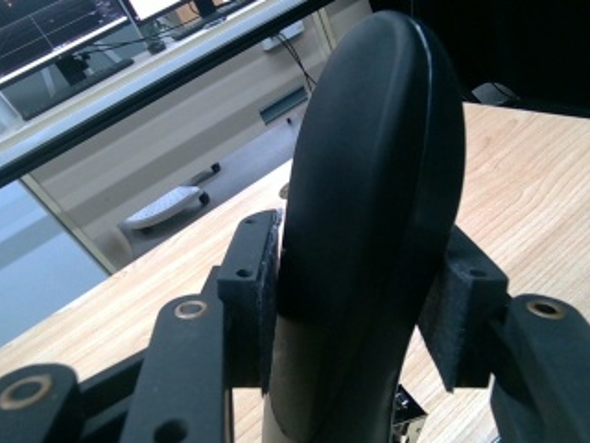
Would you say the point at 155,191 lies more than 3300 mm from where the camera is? no
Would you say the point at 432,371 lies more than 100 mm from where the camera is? yes
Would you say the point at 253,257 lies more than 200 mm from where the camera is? no
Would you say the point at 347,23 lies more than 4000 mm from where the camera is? no
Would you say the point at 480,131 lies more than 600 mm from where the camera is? no
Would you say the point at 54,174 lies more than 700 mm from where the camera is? yes
